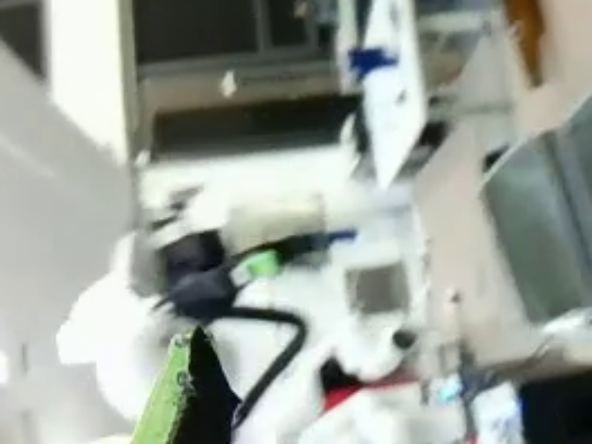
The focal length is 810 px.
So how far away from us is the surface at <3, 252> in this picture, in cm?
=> 352.2
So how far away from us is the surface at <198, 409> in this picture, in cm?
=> 13.1
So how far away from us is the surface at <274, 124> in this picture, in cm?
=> 558.2
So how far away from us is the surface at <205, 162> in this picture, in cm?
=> 560.3
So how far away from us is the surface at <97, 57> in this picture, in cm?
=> 530.1
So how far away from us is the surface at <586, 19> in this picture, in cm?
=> 87.4
